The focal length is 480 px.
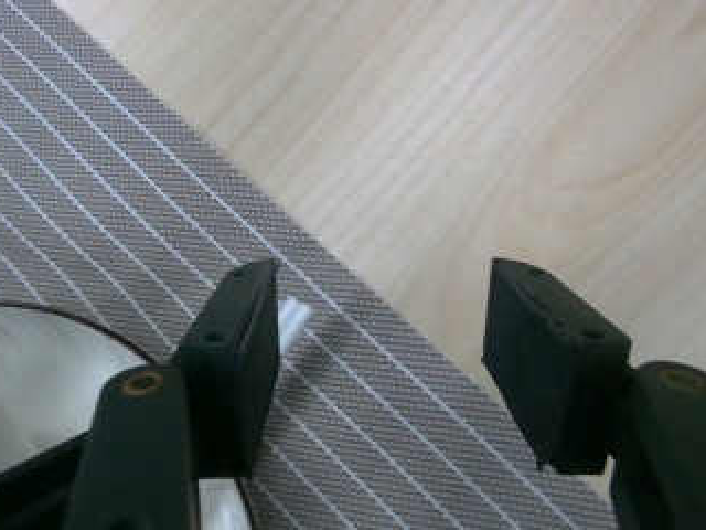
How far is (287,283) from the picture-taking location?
172 millimetres

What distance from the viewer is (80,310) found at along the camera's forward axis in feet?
0.595

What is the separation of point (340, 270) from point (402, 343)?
33 millimetres

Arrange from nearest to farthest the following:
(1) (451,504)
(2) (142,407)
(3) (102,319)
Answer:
(2) (142,407) → (1) (451,504) → (3) (102,319)

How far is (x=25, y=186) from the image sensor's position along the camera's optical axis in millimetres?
190

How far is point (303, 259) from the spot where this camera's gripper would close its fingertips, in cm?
6.5

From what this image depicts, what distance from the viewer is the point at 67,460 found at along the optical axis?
63mm

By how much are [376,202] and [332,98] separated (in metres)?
0.043

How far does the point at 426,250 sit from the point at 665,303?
7.9 centimetres

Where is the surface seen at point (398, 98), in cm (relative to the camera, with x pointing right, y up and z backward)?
(1.6, 6.1, -17.5)

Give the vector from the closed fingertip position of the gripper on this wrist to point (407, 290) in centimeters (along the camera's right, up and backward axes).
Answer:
(1.0, -0.1, -5.4)

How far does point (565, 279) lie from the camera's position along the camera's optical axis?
6.34 inches

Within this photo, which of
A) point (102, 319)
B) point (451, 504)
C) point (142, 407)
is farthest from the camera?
point (102, 319)

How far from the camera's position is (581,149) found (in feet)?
0.542

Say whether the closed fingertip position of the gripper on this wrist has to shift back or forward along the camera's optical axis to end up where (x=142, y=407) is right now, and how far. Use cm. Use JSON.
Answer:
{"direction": "back", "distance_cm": 5.1}

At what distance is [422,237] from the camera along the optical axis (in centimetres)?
16.9

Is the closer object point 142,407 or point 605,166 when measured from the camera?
point 142,407

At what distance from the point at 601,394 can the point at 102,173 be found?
0.609 ft

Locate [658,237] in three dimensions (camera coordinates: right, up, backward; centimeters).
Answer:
(10.1, 0.9, -15.9)

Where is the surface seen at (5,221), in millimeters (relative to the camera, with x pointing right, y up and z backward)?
(-139, 17, -189)

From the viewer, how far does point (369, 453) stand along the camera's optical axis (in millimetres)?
162

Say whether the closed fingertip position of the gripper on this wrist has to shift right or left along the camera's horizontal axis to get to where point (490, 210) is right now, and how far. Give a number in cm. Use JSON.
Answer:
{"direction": "right", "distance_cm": 3.9}

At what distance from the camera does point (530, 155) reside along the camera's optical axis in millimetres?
167

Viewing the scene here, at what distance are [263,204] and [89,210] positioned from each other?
7.0 centimetres

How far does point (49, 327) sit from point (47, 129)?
0.087m

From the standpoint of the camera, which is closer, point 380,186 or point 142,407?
point 142,407

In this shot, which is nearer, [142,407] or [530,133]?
[142,407]
